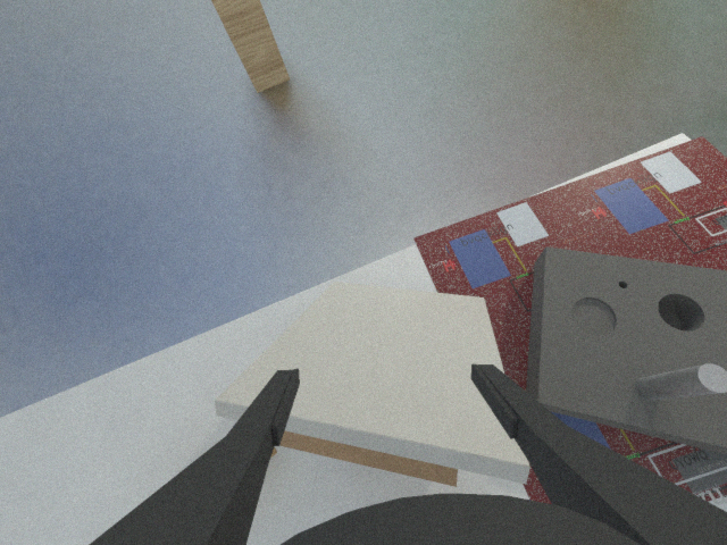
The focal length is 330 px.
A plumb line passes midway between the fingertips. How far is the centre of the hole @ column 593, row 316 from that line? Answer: 180 millimetres
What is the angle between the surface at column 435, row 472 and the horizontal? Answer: 0 deg
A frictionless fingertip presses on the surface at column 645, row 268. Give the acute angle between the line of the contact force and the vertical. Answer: 0 deg
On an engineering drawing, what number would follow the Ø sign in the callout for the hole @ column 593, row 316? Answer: 35 millimetres
